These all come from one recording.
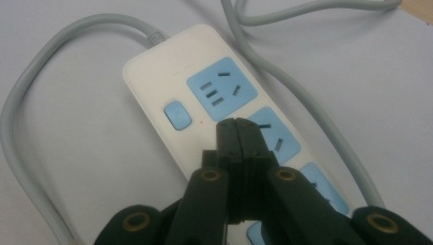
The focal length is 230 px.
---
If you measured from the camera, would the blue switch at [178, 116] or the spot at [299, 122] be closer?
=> The blue switch at [178, 116].
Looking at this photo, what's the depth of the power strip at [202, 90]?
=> 14.6 cm.
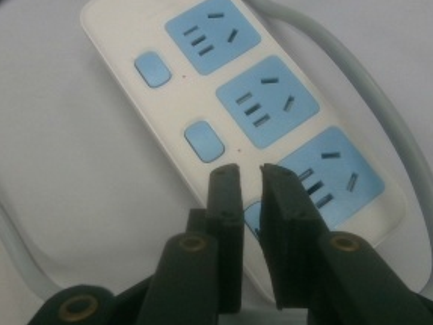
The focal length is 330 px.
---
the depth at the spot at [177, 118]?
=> 14.1 cm.
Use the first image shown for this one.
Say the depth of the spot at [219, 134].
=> 9.3 cm.
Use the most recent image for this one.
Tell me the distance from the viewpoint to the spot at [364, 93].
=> 17.6 cm.
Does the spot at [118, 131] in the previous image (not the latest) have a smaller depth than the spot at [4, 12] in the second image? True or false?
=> True.
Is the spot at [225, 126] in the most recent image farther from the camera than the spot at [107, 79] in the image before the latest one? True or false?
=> False.
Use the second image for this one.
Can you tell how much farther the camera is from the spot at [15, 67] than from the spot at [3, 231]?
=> 2.8 cm.
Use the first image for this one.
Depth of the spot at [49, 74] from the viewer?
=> 17.5 cm.
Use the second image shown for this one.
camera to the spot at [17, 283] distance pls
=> 15.1 cm.
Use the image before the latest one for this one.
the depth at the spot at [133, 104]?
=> 17.1 cm.
